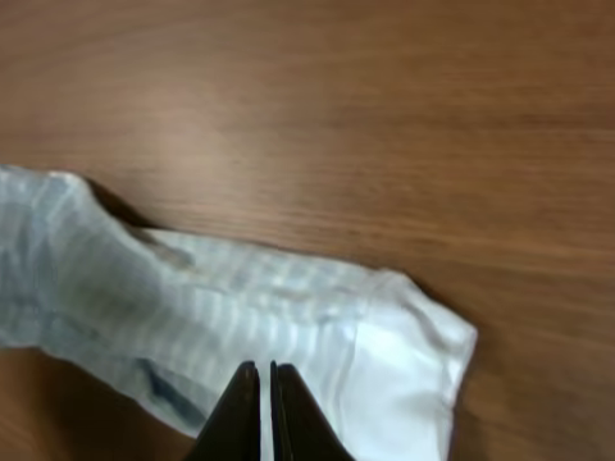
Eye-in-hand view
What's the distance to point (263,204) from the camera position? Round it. 19 centimetres
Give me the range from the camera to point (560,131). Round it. 15 centimetres
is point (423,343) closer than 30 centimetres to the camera yep
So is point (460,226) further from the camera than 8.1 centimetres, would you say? yep
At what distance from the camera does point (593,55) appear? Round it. 15 centimetres
